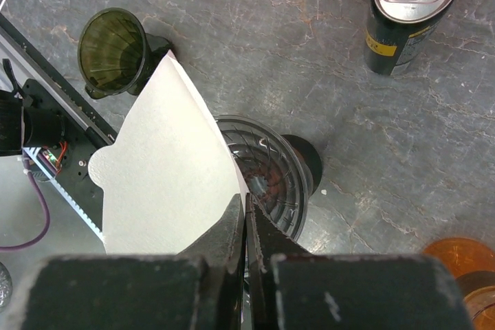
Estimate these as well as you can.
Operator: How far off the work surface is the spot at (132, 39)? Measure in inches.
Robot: Its height is 1.7 inches.
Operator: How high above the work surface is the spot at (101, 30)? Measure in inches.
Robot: Its height is 2.7 inches.
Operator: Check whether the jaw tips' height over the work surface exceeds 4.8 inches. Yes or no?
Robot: Yes.
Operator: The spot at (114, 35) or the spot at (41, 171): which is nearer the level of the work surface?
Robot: The spot at (41, 171) is lower.
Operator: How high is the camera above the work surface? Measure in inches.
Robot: It's 15.1 inches up.
